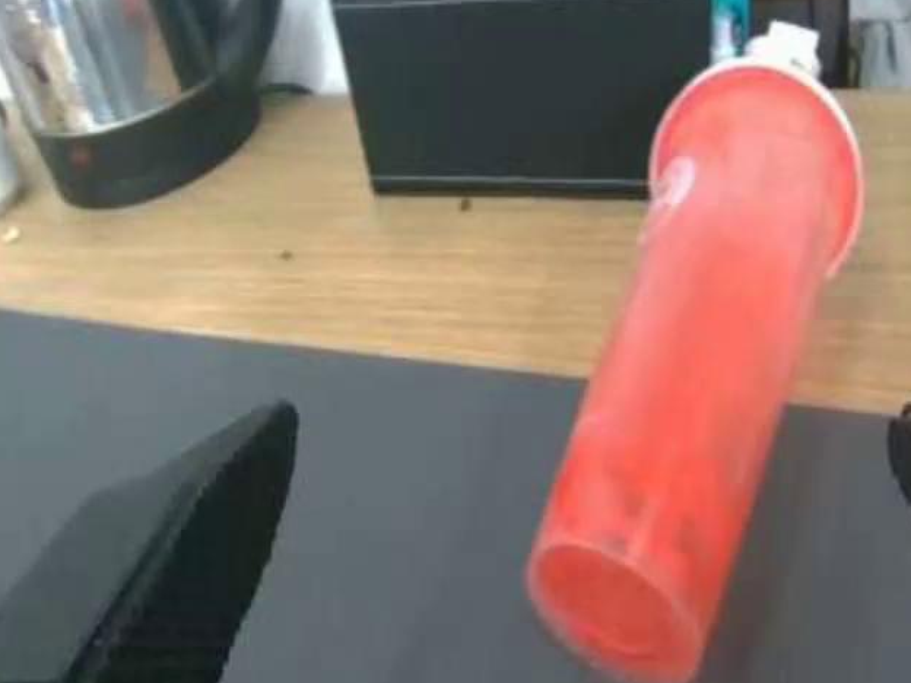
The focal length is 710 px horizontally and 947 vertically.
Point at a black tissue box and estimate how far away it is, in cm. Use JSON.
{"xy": [510, 72], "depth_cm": 38.4}
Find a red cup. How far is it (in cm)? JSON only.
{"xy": [752, 222], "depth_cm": 25.0}
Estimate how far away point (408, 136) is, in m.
0.420
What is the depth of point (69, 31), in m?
0.432
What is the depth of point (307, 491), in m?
0.302
